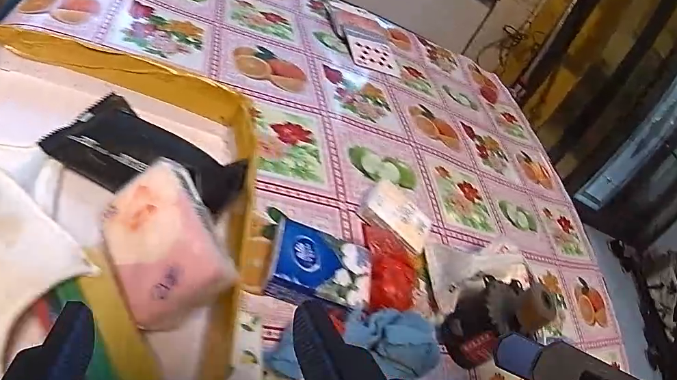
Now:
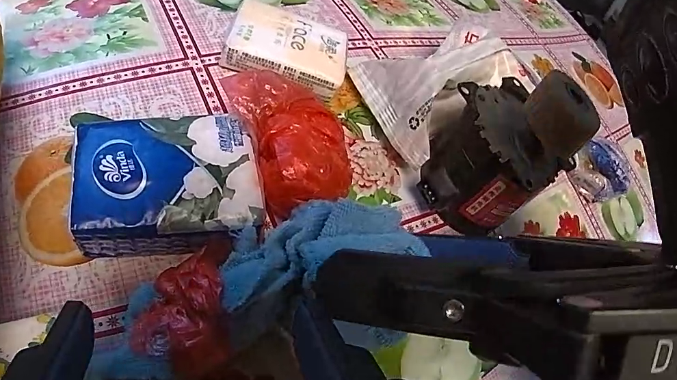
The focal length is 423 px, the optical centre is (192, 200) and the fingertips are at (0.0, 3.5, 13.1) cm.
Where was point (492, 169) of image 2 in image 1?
[486, 327]
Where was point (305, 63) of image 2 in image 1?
[404, 233]
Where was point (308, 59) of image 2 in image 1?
[406, 231]
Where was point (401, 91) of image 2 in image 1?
[451, 268]
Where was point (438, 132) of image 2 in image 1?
[463, 298]
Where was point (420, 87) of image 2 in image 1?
[463, 269]
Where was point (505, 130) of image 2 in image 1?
[500, 307]
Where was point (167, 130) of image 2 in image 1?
[331, 243]
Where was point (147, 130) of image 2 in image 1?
[322, 238]
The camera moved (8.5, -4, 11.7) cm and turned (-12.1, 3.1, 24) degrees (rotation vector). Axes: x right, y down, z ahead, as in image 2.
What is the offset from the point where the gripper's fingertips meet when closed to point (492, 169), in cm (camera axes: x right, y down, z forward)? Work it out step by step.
Match in image 1: (486, 327)
Lens distortion: too large to triangulate
Depth ≈ 14.7 cm
Right of the camera ≈ 12.9 cm
Down from the camera ≈ -1.3 cm
Offset = (right, down, depth) - fingertips = (12.9, -1.3, 14.7) - (0.0, 3.5, 13.1) = (12.9, -4.8, 1.6) cm
Would the fingertips close on that exact spot? no
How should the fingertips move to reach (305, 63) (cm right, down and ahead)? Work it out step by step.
Match in image 1: (404, 233)
Lens distortion: too large to triangulate
Depth ≈ 20.3 cm
Right of the camera ≈ 5.8 cm
Down from the camera ≈ -7.0 cm
Offset = (right, down, depth) - fingertips = (5.8, -7.0, 20.3) - (0.0, 3.5, 13.1) = (5.8, -10.5, 7.2) cm
Would the fingertips close on that exact spot? no
